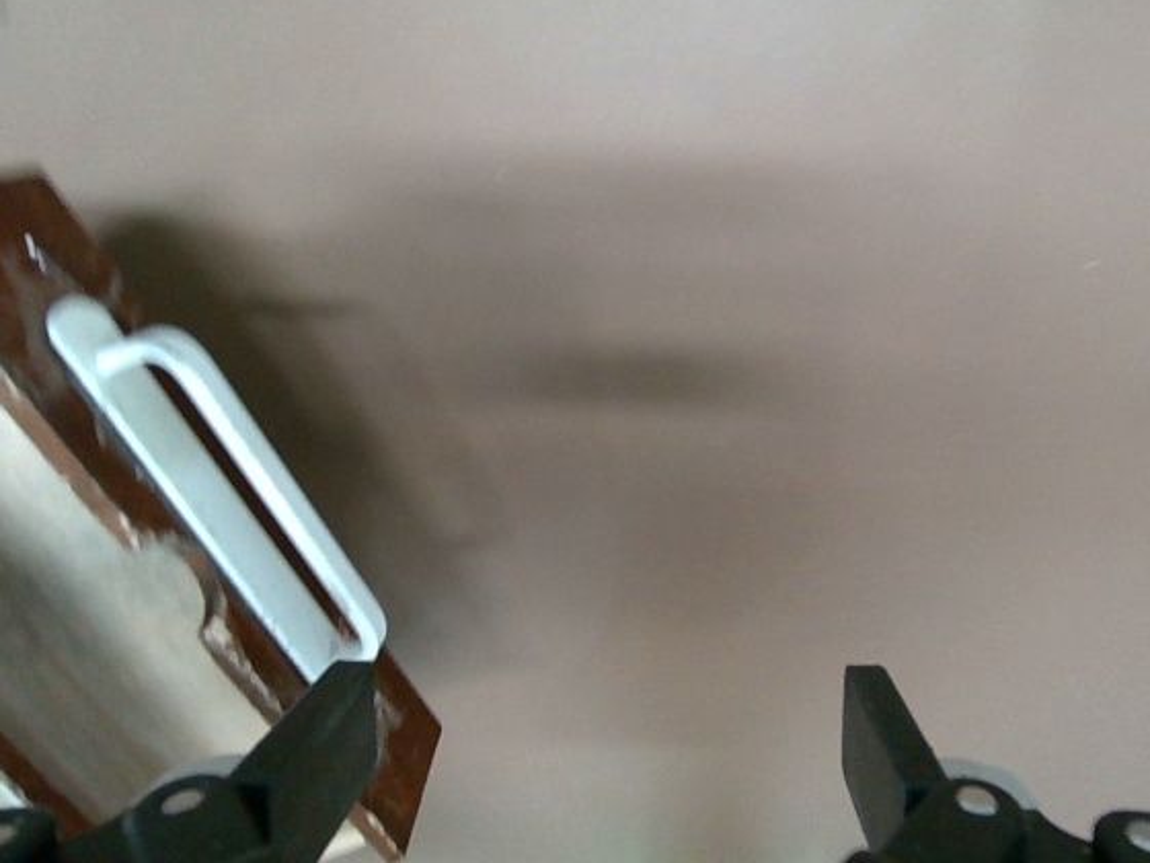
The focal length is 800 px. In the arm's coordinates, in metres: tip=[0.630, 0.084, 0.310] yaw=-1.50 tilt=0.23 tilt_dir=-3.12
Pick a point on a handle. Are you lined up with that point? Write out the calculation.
Handle: pixel (218, 494)
Where the gripper would land: (643, 256)
Error right in the image ≈ -0.182 m
Error up in the image ≈ -0.065 m
Image right, in the arm's axes = (cos(yaw), sin(yaw)) = (cos(-1.50), sin(-1.50)) = (0.071, -0.997)
Image up, in the arm's axes = (-sin(yaw), cos(yaw)) = (0.997, 0.071)
Move = error right × image right + error up × image up = -0.182 × (0.071, -0.997) + (-0.065) × (0.997, 0.071) = (-0.078, 0.177) m
New position = tip + move = (0.630, 0.084) + (-0.078, 0.177) = (0.552, 0.261) m
Length of the move = √((-0.078)² + 0.177²) = 0.193 m
Lined up (within 0.02 m)? 0.193 ≥ 0.02, so no
